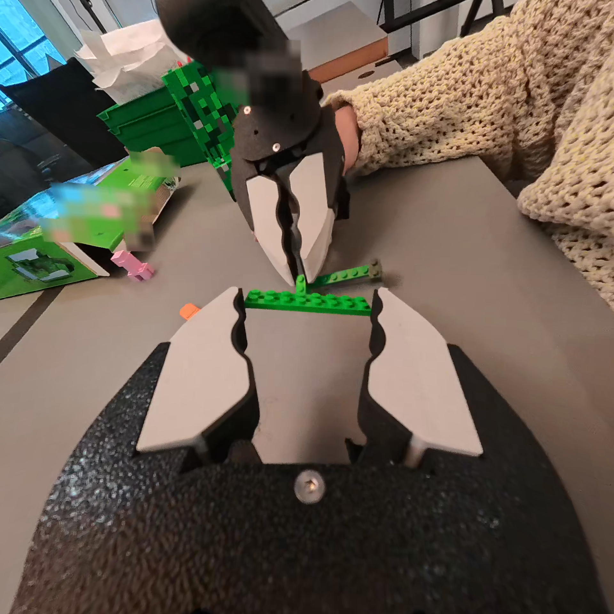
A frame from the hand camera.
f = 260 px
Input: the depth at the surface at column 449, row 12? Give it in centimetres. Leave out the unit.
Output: 254.2
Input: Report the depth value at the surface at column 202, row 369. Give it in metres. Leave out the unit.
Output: 0.079
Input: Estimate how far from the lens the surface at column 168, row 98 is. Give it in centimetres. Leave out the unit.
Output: 44.5
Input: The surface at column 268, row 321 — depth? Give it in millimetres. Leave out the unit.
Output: 216
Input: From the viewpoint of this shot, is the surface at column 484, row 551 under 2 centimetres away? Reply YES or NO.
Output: NO
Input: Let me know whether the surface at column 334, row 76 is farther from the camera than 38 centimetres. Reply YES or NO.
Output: YES
